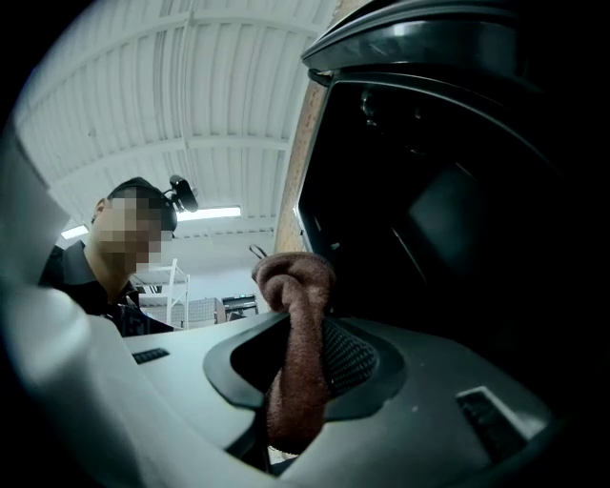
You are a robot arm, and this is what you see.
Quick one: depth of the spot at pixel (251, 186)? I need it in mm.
2172 millimetres
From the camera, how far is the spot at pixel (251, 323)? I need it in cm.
7.6 centimetres
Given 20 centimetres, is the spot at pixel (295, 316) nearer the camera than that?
yes
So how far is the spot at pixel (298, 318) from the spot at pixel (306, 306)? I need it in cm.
1.1 centimetres
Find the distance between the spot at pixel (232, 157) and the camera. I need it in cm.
170.2 centimetres
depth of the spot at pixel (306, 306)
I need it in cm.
10.2 centimetres
